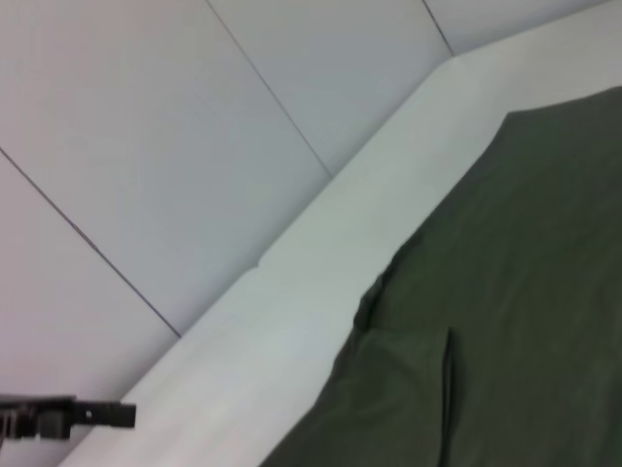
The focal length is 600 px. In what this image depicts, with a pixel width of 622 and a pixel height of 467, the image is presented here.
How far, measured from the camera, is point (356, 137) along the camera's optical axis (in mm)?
1102

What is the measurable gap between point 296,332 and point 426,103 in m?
0.556

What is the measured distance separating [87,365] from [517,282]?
0.609 meters

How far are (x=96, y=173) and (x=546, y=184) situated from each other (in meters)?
0.588

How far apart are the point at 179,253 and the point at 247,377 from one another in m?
0.297

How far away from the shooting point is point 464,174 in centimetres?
75.4

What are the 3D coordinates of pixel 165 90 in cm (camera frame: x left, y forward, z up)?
(21.6, 89.5, 21.3)

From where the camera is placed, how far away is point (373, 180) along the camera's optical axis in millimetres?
931

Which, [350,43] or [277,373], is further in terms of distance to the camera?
[350,43]

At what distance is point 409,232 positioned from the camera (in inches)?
28.45

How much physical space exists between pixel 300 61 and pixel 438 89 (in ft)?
0.844

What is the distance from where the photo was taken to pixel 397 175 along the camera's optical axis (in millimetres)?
886

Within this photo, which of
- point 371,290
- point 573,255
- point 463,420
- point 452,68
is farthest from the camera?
point 452,68

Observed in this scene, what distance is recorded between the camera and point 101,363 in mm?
859

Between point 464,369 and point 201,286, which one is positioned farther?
point 201,286

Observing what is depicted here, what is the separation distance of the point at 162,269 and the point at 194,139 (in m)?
0.204

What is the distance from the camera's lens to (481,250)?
594 millimetres

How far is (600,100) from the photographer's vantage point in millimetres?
691

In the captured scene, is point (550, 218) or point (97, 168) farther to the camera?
point (97, 168)

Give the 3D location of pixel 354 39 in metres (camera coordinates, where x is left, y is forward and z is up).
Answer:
(-0.079, 1.083, 0.349)

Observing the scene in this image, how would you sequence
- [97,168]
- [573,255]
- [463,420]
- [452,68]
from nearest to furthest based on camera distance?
[463,420], [573,255], [97,168], [452,68]

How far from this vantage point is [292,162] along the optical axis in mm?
1026

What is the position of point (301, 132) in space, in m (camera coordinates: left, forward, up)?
(0.016, 1.034, 0.174)
